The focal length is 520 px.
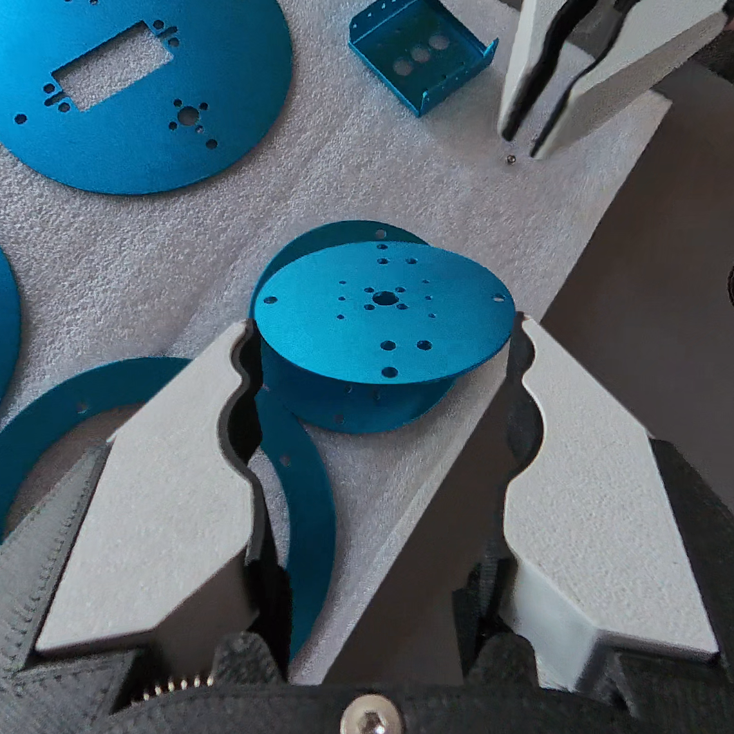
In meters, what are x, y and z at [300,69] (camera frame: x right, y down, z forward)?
(-0.026, -0.119, 0.210)

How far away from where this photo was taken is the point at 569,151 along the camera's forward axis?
0.208 m

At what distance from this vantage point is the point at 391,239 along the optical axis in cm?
19.6

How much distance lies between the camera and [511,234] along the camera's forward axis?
0.200m

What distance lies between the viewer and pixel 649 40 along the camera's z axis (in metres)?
0.155

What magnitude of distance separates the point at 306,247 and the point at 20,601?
0.484ft

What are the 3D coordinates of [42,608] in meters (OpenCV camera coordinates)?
(-0.040, 0.030, 0.067)

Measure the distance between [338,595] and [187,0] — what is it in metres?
0.235

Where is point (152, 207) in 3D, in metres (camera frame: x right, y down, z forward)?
(-0.079, -0.059, 0.197)

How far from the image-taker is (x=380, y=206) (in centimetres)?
19.9

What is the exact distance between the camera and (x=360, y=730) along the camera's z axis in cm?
5.2

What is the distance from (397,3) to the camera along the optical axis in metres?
0.210

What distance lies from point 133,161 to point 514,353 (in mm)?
161

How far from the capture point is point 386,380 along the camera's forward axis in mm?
134

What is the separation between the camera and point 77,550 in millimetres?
74

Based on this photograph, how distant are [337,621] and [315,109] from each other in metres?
0.189
